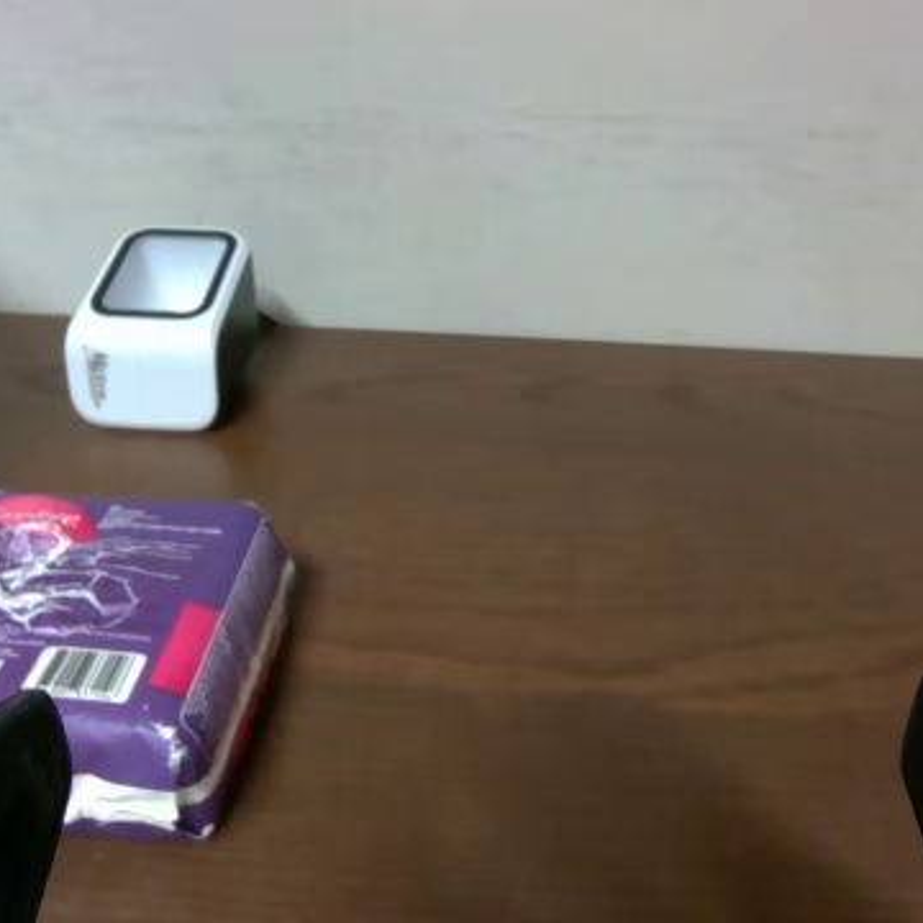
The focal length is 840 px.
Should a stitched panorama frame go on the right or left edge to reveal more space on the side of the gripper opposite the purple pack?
right
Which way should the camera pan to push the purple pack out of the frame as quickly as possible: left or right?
right
